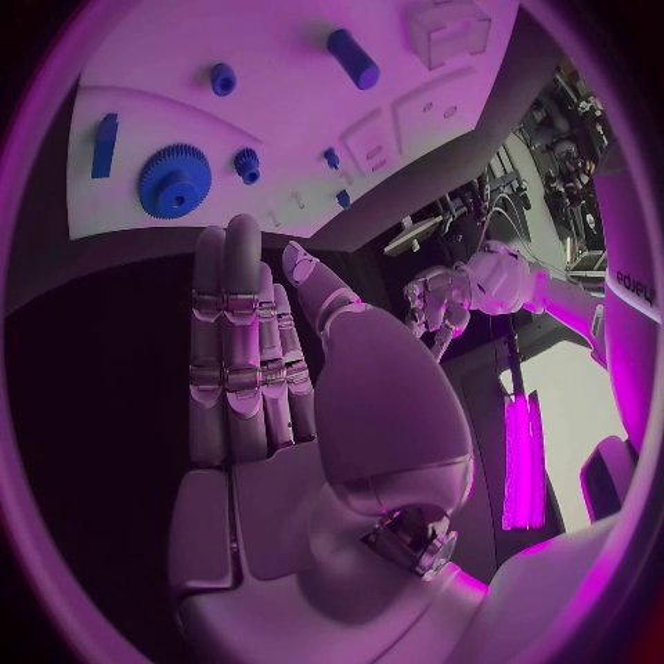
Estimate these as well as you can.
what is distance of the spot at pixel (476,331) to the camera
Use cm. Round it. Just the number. 240
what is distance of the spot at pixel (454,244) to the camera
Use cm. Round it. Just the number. 201
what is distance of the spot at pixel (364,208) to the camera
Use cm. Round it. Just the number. 40
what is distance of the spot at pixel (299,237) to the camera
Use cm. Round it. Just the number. 38
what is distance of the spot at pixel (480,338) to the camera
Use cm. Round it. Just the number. 238
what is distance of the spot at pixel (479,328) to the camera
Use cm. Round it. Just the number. 236
